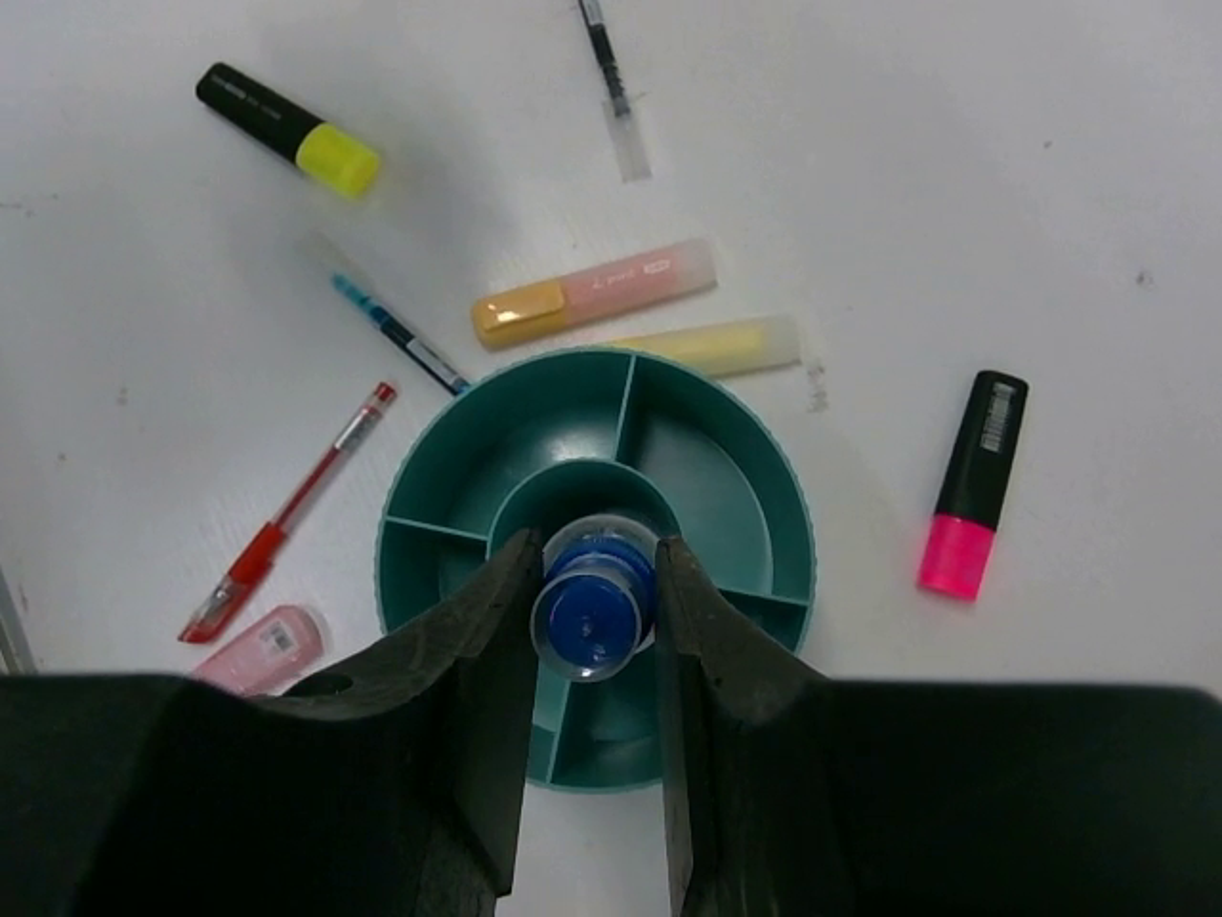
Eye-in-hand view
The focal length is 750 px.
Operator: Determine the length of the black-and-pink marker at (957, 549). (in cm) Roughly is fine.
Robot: 10cm
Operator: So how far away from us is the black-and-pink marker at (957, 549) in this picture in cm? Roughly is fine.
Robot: 33cm
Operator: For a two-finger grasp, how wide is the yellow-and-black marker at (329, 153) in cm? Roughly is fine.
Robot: 3cm
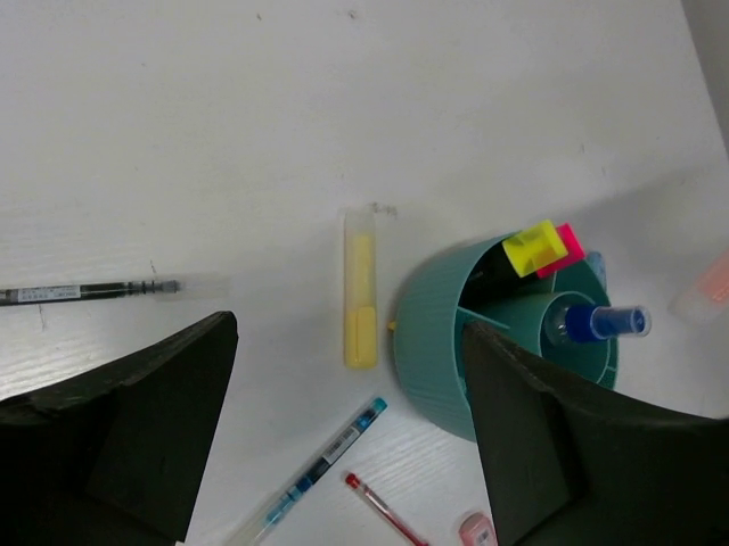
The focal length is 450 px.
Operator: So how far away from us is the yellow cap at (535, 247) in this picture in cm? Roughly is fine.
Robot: 28cm
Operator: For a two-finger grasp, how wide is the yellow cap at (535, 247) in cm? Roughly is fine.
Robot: 3cm
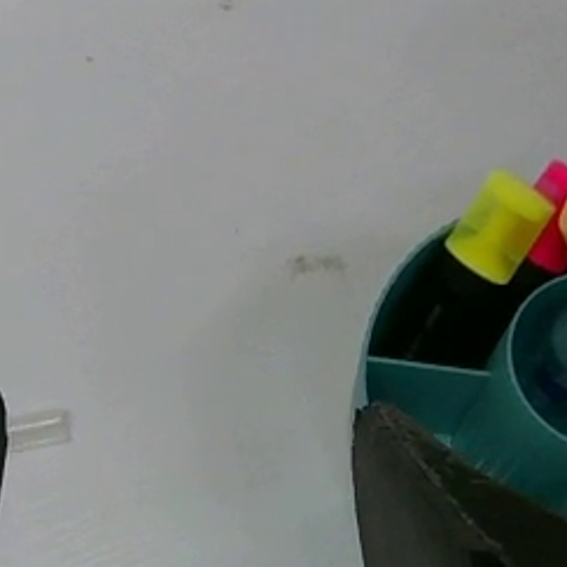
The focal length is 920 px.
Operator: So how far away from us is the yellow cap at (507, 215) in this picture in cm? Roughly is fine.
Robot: 31cm
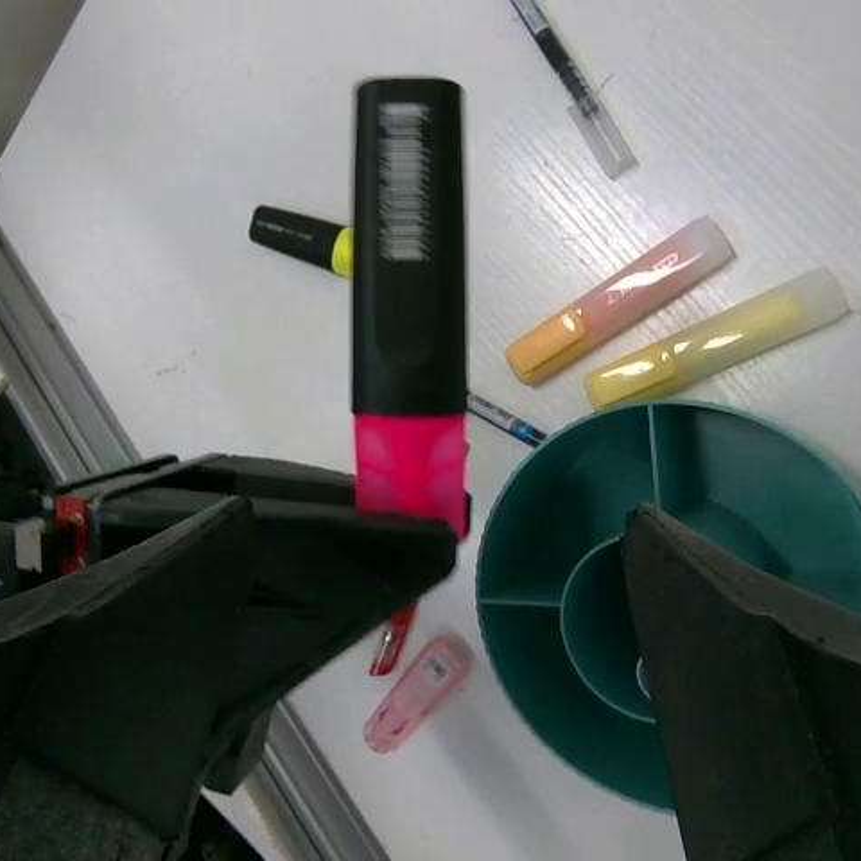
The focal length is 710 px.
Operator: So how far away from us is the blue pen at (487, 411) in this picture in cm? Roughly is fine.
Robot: 37cm
